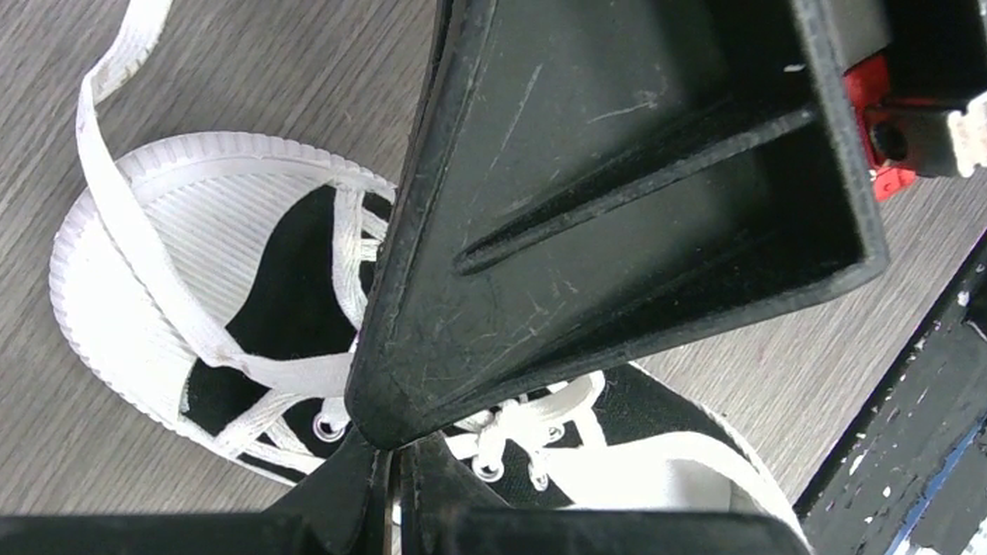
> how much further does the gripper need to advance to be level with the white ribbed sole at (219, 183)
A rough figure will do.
The white ribbed sole at (219, 183): 5 centimetres.
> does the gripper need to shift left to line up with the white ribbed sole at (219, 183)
yes
